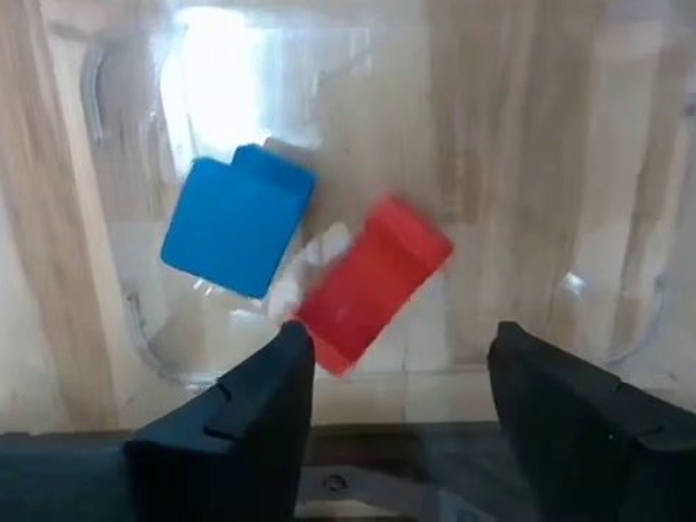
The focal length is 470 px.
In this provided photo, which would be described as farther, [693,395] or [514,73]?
[693,395]

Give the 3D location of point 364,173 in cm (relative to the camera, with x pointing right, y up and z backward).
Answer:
(0.6, 3.3, -18.0)

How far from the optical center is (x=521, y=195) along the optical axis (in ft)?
0.60

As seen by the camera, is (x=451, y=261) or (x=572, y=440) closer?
(x=572, y=440)

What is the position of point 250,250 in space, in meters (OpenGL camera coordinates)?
(-0.025, 0.003, -0.123)

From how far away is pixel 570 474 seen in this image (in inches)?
2.82

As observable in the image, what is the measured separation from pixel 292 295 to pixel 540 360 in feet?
0.41

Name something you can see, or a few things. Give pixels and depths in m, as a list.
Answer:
- red block [370, 283]: 0.156 m
- blue block [237, 218]: 0.122 m

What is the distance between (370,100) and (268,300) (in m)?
0.09

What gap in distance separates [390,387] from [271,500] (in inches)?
5.54

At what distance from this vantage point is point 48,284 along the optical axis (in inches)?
7.56

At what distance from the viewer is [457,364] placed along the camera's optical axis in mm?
205

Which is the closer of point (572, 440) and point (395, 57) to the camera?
point (572, 440)

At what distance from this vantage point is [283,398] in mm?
76

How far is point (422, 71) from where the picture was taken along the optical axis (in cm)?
17.0

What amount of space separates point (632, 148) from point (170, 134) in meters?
0.18

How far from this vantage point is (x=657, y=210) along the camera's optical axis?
0.612ft

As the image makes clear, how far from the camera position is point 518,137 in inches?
6.97
